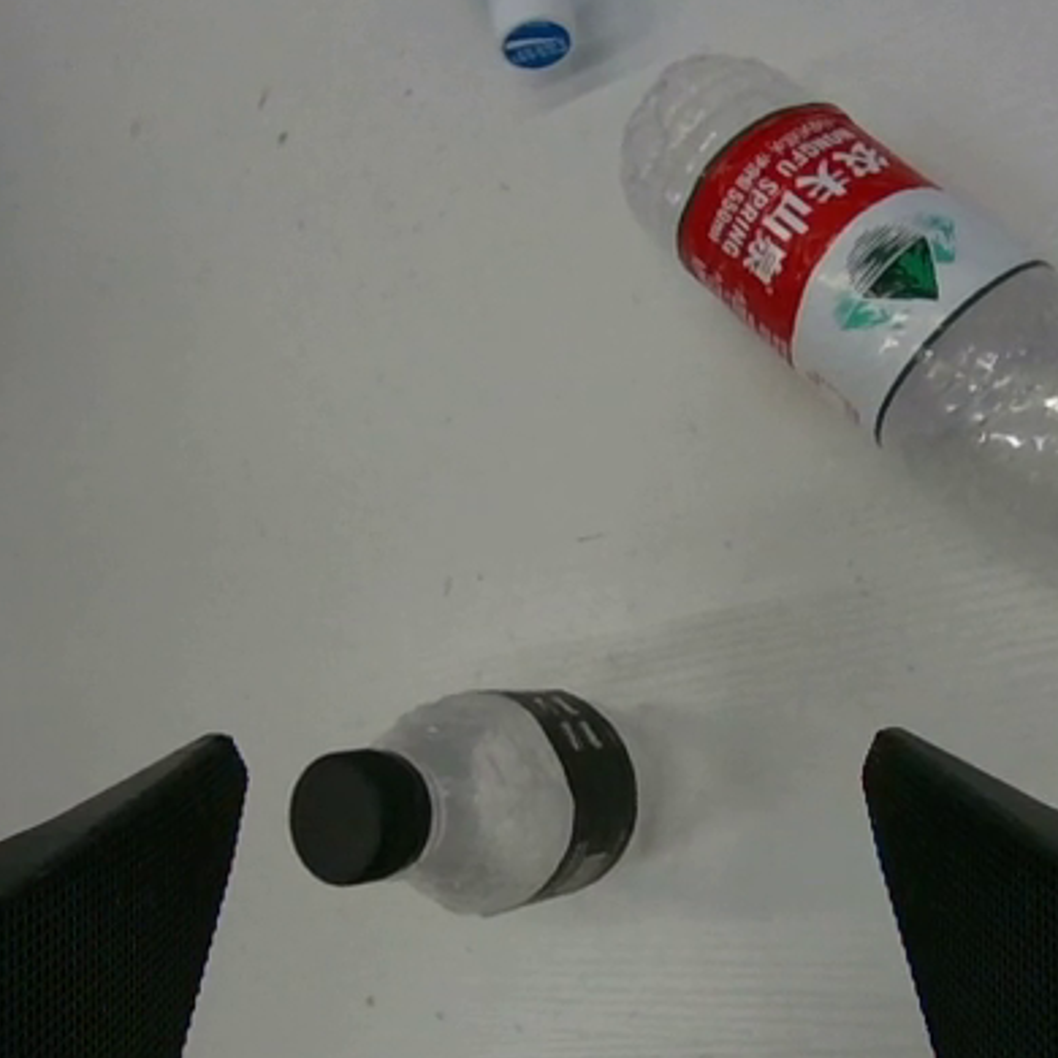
Query: Compare the true physical dimensions of the dark cap located at column 359, row 809 and the bottle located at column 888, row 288. Which is smaller?
Options: the dark cap | the bottle
Result: the dark cap
Query: In the wrist camera image, does the bottle need to be moved right or left to be at the dark cap located at column 359, row 809?
Options: right | left
Result: left
Query: vertically in the picture, does the red label go down or up to reach the dark cap located at column 359, row 809?
Options: up | down
Result: down
Query: In the wrist camera image, does the red label need to be moved right or left to be at the dark cap located at column 359, row 809?
Options: left | right
Result: left
Query: To bring the bottle over to the dark cap located at column 359, row 809, does the robot need to move it down or up in the image?
Options: down | up
Result: down
